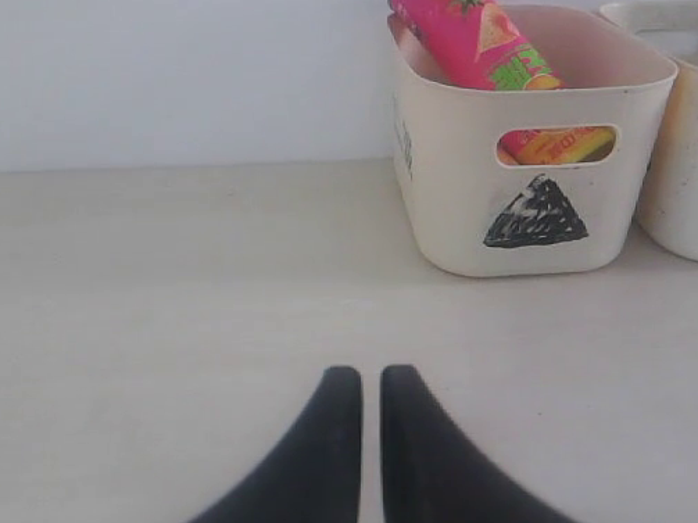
Question: Need depth of the spot at 515,6 from the camera. (in centimeters)
Answer: 60.0 cm

Question: Which is more close to camera, the spot at 396,275 or the spot at 72,13?
Answer: the spot at 396,275

Question: Distance between the spot at 72,13 and the spot at 515,6 please
(in centimeters)
Answer: 38.2 cm

Question: How far back from the lens is the spot at 299,138 (centimeters)?
Answer: 66.3 cm

Question: Please estimate how far the spot at 326,24 lies from the spot at 396,275. (in centimeters)
Answer: 25.4 cm

Question: the depth at the spot at 217,194 (centimeters)?
Answer: 61.5 cm

